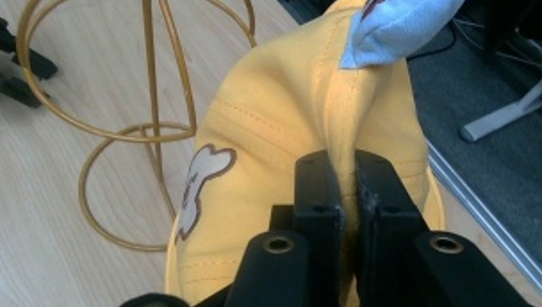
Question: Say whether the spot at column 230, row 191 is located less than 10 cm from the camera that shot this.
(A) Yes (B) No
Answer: B

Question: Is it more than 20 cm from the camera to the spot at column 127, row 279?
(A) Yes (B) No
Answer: A

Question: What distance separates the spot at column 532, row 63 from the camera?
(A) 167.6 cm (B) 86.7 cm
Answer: A

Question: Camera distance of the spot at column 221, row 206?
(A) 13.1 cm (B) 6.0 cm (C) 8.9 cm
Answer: A

